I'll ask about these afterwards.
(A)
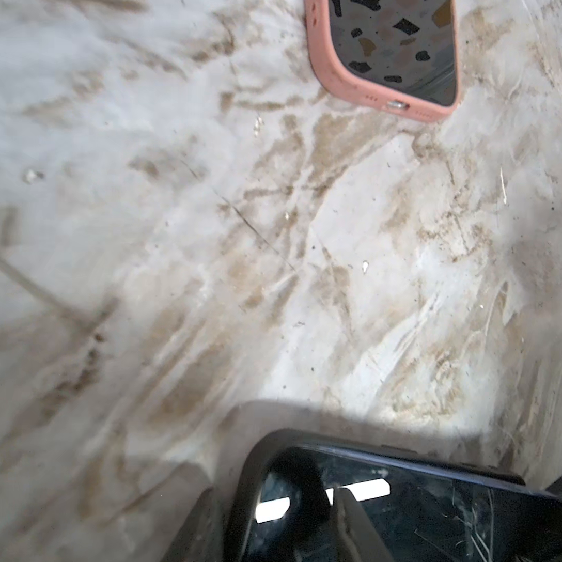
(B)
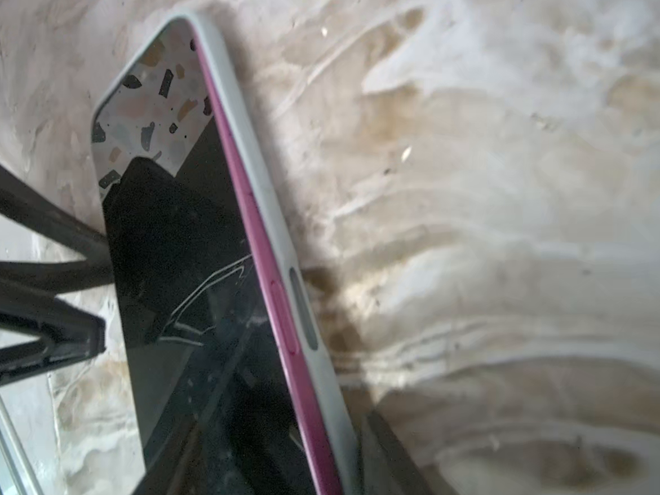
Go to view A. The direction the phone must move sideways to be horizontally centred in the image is left.
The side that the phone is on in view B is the left.
